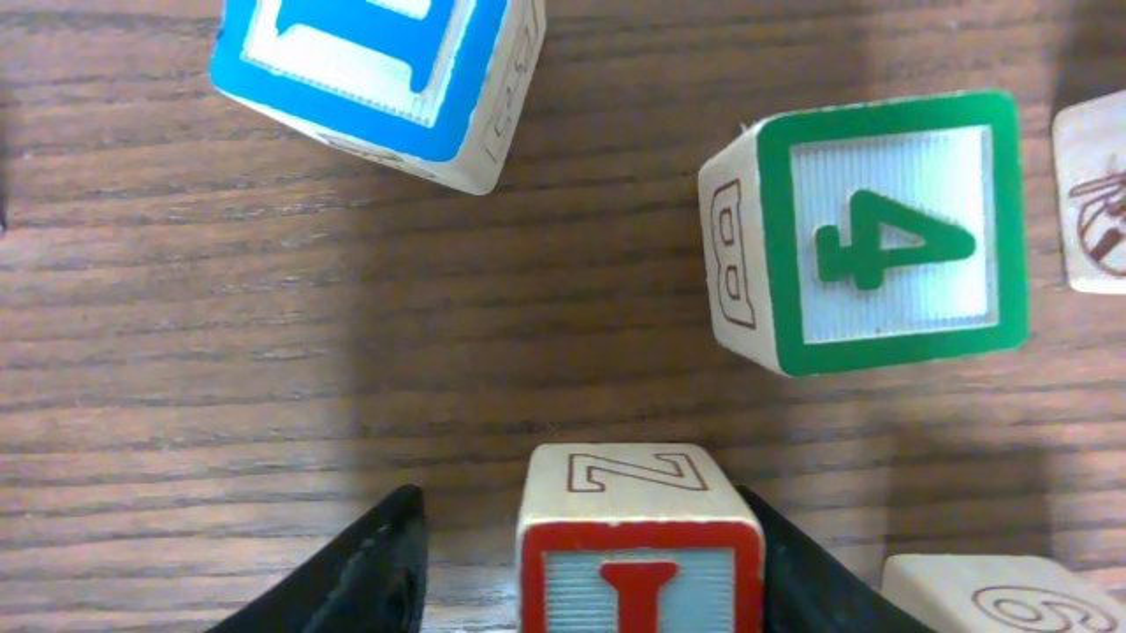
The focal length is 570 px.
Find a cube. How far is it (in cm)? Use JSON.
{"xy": [639, 533], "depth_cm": 6.7}
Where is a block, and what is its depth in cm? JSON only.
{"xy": [862, 201], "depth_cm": 6.4}
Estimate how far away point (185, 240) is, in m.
0.095
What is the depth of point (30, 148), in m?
0.094
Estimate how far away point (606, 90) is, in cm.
9.3
